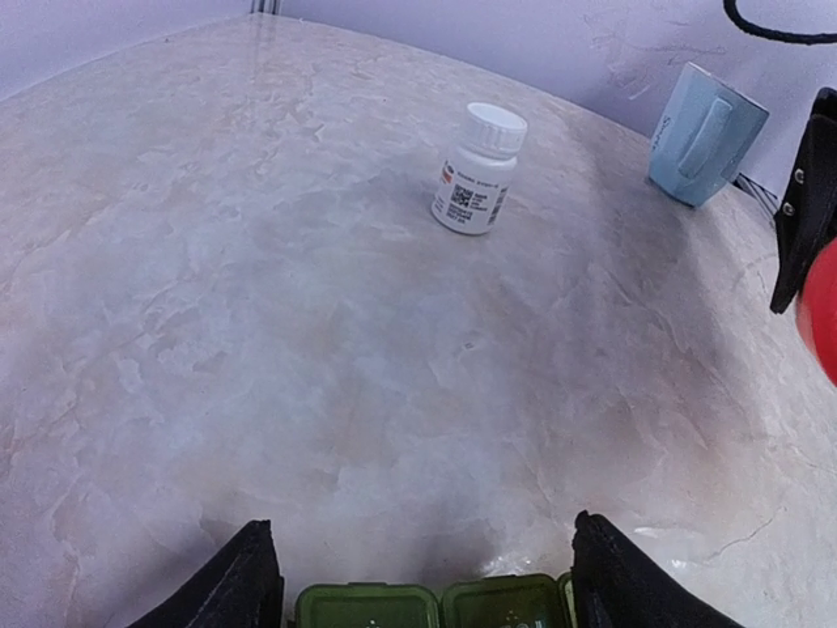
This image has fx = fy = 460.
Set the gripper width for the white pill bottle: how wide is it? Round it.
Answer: 3 centimetres
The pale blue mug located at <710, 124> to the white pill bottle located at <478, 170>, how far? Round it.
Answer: 23 centimetres
